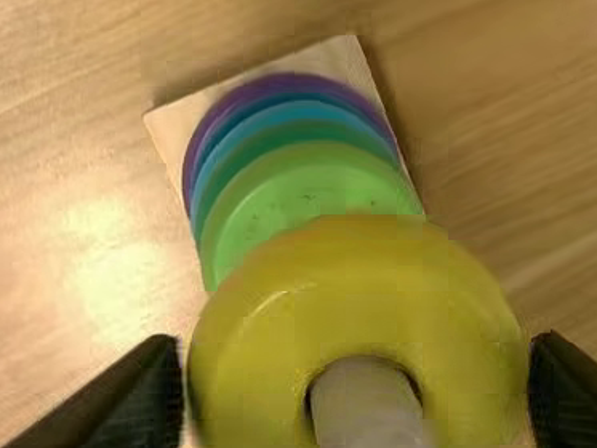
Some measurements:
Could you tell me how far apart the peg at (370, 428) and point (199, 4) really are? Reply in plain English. Best guess: 8 inches.
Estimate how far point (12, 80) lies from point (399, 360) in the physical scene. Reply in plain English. Roughly 8 inches in a straight line.
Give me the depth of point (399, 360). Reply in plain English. It's about 3 inches away.
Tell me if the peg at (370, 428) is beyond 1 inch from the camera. Yes.
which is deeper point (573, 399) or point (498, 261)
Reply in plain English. My answer is point (498, 261).
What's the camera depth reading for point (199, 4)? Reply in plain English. It's roughly 9 inches from the lens.
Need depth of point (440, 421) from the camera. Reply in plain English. Estimated at 3 inches.
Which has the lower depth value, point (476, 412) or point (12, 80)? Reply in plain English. Point (476, 412) is in front.
